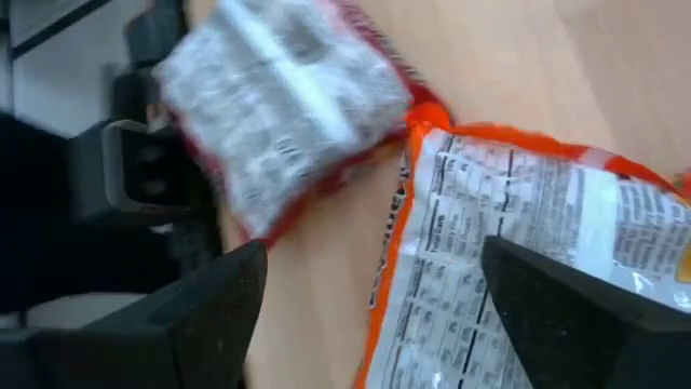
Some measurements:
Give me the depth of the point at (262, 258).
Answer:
In camera coordinates, the point at (262, 258) has a depth of 0.098 meters.
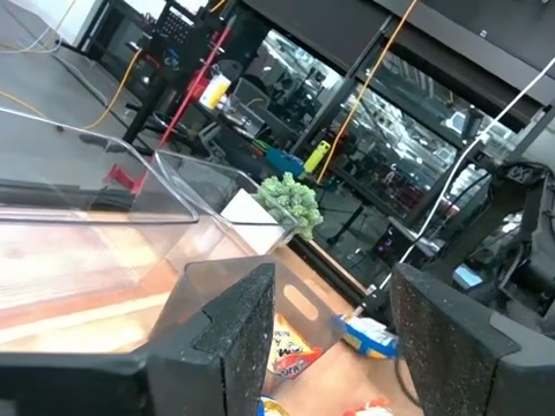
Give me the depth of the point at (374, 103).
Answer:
In camera coordinates, the point at (374, 103) has a depth of 3.585 meters.
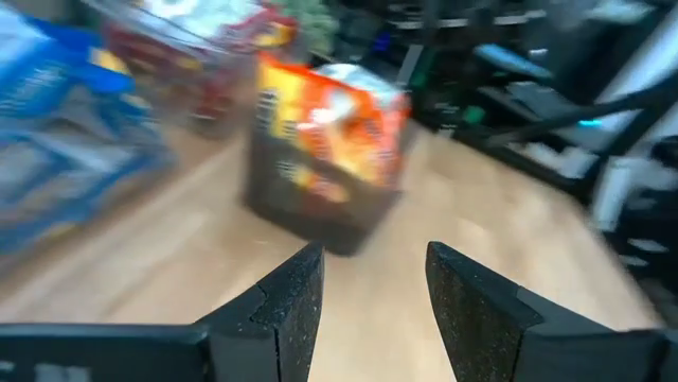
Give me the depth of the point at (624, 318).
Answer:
In camera coordinates, the point at (624, 318) has a depth of 0.408 meters.
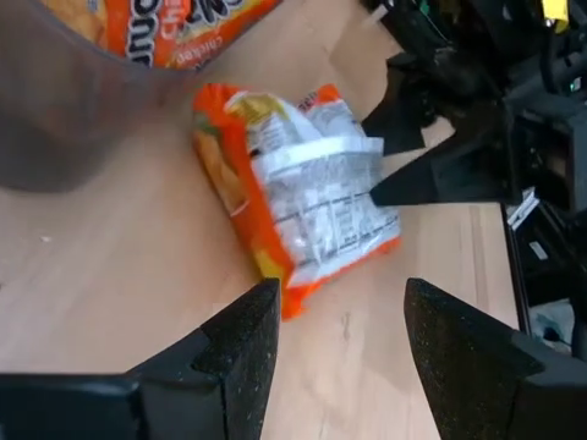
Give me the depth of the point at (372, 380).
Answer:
In camera coordinates, the point at (372, 380) has a depth of 0.220 meters.
